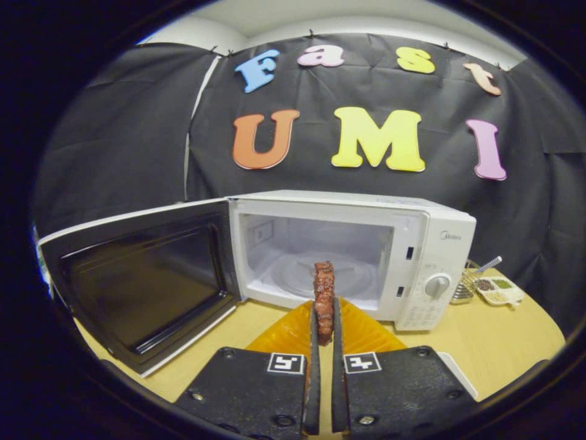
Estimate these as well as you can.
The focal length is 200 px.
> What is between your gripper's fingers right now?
A reddish-brown, meat-like strip.
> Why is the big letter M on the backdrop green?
It's yellow, not green.
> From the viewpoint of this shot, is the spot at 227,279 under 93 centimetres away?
yes
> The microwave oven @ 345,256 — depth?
56.8 centimetres or so.
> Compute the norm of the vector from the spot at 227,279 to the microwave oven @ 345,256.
~35.6 centimetres
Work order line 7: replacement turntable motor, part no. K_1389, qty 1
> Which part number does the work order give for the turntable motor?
The work order gives the part number as K_1389.
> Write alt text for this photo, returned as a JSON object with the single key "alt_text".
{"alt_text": "A robot gripper in front of an open white microwave on a wooden table, with colourful letters on a black backdrop behind it."}
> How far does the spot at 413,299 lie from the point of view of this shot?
The depth is 24.2 centimetres.
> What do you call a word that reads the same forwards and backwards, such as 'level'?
A word that reads the same in both directions is called a palindrome.
